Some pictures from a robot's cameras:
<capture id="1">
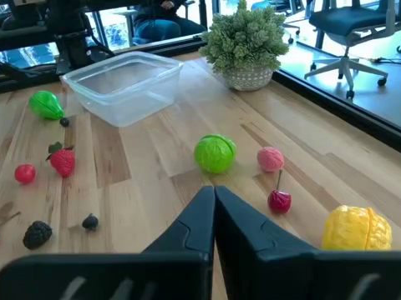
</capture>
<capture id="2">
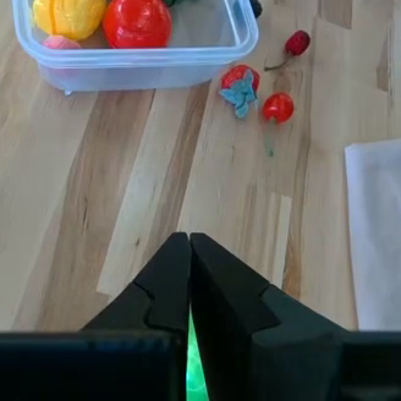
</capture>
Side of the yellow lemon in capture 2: left.
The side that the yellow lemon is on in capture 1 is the right.
